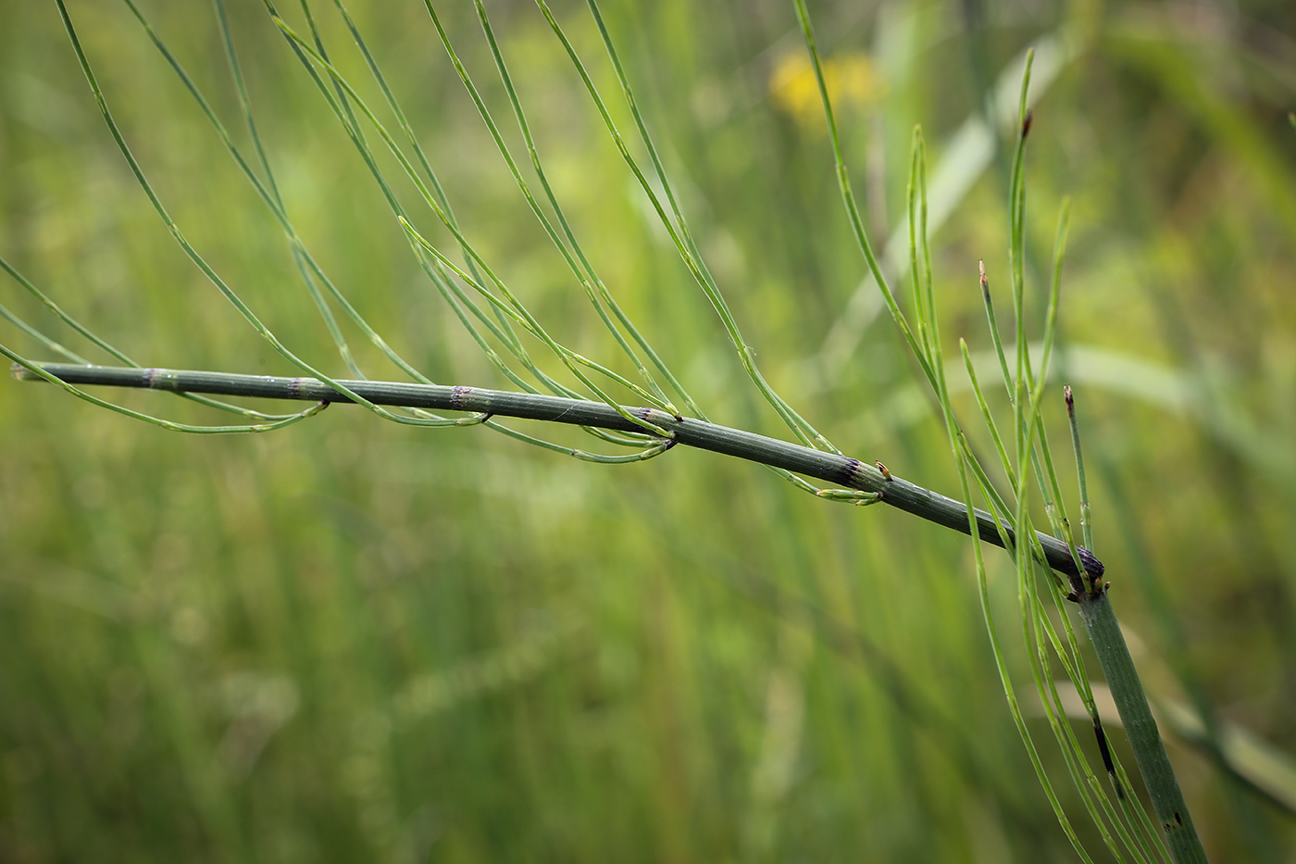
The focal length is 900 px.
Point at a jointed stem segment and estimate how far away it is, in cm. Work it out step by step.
Pixel: (598, 418)
Opposite edges: (15, 371), (1095, 558)
Apparent span = sqrt((1095 - 15)**2 + (558 - 371)**2) = 1096 px
Physical span ~ 18.0 cm
Distance from the camera = focal length * physical span / apparent span = 900 * 18.0 / 1096 = 14.8 cm
